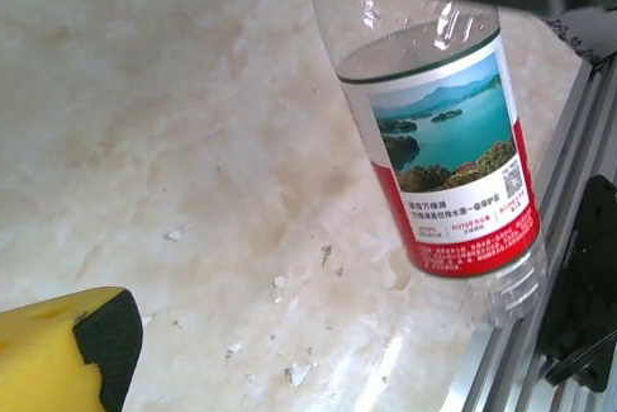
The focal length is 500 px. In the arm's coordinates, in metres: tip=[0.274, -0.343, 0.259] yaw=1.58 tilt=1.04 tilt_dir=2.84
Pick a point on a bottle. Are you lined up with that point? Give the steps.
Bottle: at (419, 61)
Where the gripper would land if lowered vertically: (184, 378)
Offset right in the image ~ 0.026 m
Offset up in the image ~ 0.085 m
Image right, in the arm's axes = (cos(yaw), sin(yaw)) = (cos(1.58), sin(1.58)) = (-0.009, 1.000)
Image up, in the arm's axes = (-sin(yaw), cos(yaw)) = (-1.000, -0.009)
Move = offset right * image right + offset up * image up = 0.026 * (-0.009, 1.000) + 0.085 * (-1.000, -0.009) = (-0.085, 0.025) m
New position = tip + move = (0.274, -0.343) + (-0.085, 0.025) = (0.189, -0.318) m
Length of the move = sqrt((-0.085)**2 + 0.025**2) = 0.089 m
Lined up (within 0.02 m)? 0.089 >= 0.02, so no
